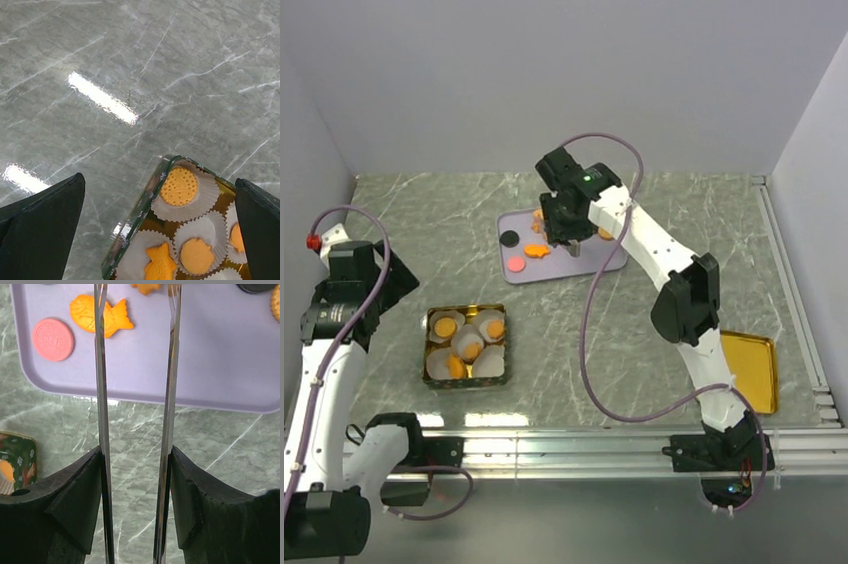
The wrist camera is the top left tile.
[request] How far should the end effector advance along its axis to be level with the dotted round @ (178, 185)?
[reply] approx. 9.6 centimeters
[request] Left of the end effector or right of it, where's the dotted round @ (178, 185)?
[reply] right
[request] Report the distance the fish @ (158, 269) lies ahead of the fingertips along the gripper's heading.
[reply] approx. 1.3 centimeters
